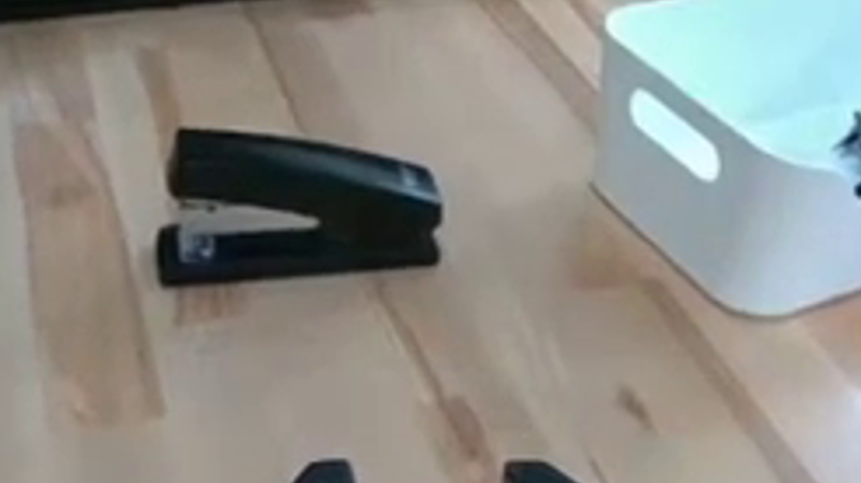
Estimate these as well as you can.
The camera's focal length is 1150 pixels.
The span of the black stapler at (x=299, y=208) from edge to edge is 5.6 cm.
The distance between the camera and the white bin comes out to 56.2 cm.
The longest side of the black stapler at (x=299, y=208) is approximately 10.8 cm.
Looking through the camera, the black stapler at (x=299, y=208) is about 47.3 cm away.
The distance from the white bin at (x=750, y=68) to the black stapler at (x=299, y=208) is 24.9 cm.
